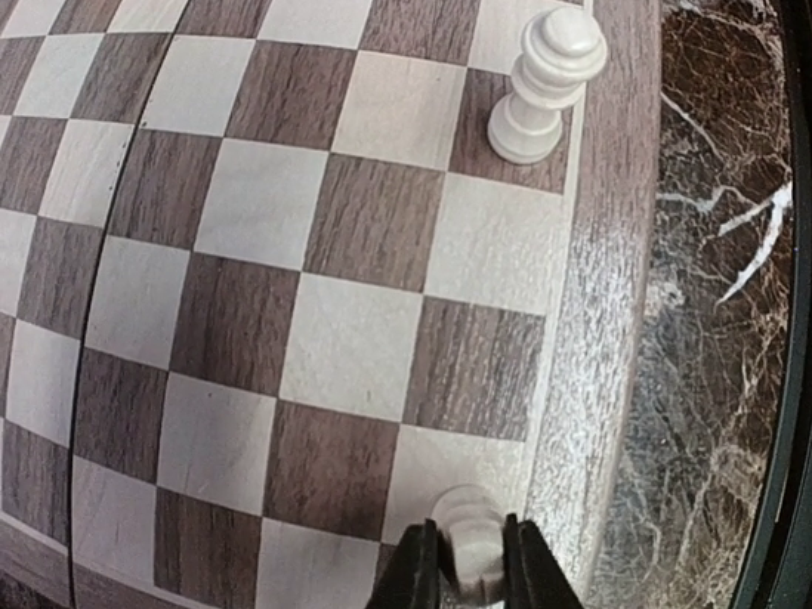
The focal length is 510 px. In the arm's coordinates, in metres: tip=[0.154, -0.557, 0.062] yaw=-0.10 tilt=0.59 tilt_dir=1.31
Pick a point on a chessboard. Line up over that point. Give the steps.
Chessboard: pixel (281, 275)
Going straight down, the gripper lands at: (464, 516)
Gap right in the picture ≈ -0.043 m
Gap up in the picture ≈ 0.058 m
Picture right, in the arm's axes = (cos(yaw), sin(yaw)) = (cos(-0.10), sin(-0.10)) = (0.995, -0.100)
Picture up, in the arm's axes = (-sin(yaw), cos(yaw)) = (0.100, 0.995)
Move = gap right * picture right + gap up * picture up = -0.043 * (0.995, -0.100) + 0.058 * (0.100, 0.995) = (-0.037, 0.062) m
Goal = tip + move = (0.154, -0.557) + (-0.037, 0.062) = (0.117, -0.495) m
Length of the move = sqrt((-0.037)^2 + 0.062^2) = 0.072 m
Lined up before the move (within 0.02 m)? 0.072 >= 0.02, so no
